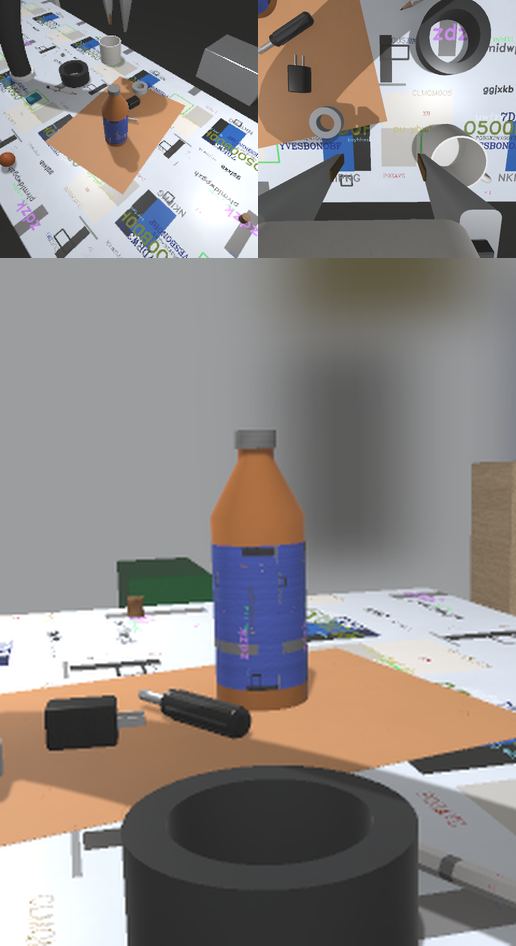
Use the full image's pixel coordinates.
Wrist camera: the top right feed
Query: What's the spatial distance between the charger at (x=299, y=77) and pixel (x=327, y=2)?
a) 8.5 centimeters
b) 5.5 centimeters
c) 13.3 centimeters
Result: c
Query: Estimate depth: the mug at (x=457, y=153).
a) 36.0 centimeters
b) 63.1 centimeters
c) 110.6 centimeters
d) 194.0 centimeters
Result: a
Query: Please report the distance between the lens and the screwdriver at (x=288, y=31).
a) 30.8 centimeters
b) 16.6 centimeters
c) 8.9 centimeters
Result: a
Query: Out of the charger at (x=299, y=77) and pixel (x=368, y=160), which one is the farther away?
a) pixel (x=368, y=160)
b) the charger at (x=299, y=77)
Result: a
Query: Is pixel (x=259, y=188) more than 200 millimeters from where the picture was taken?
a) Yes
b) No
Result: a
